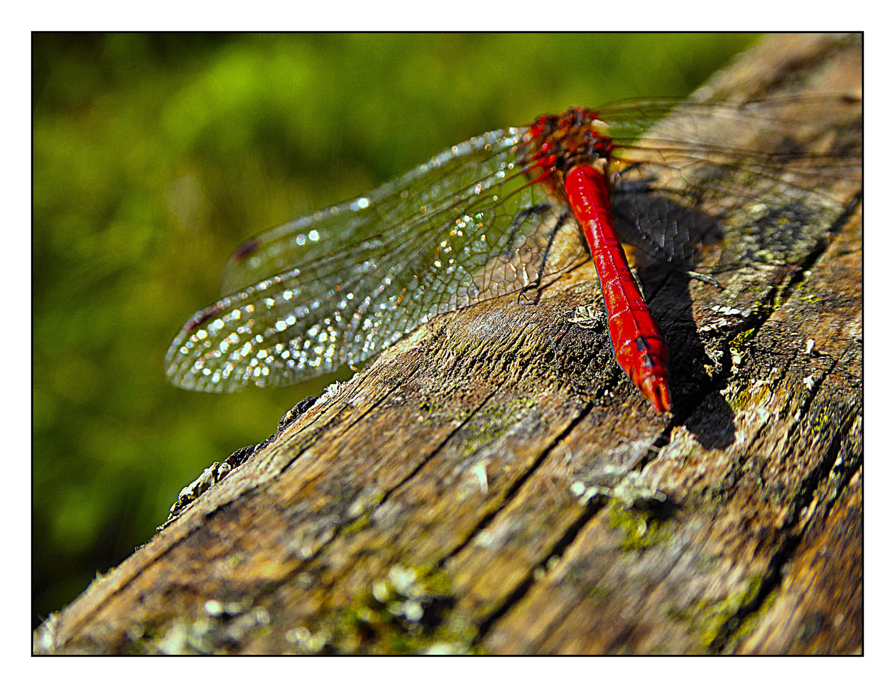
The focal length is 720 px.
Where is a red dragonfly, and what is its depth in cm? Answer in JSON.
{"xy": [509, 236], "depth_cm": 4.7}
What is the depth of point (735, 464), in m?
0.03
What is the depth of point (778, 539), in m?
0.03
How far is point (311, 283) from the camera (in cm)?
4.7
